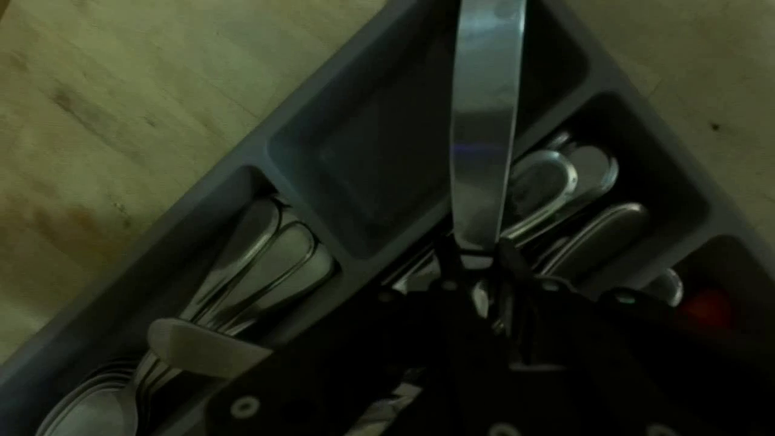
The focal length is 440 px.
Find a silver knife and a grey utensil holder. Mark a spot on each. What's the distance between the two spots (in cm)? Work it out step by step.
Silver knife: at (486, 122), depth ~ 12.9 cm
Grey utensil holder: at (354, 275), depth ~ 17.4 cm
Offset in the image plane ~ 6.5 cm
Depth offset = 17.4 - 12.9 = 4.5 cm
Straight-line distance = sqrt(offset in the image plane**2 + depth offset**2) = sqrt(6.5**2 + 4.5**2) = 7.9 cm
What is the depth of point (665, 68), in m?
0.194
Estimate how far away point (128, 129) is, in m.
0.226
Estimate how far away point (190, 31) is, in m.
0.217
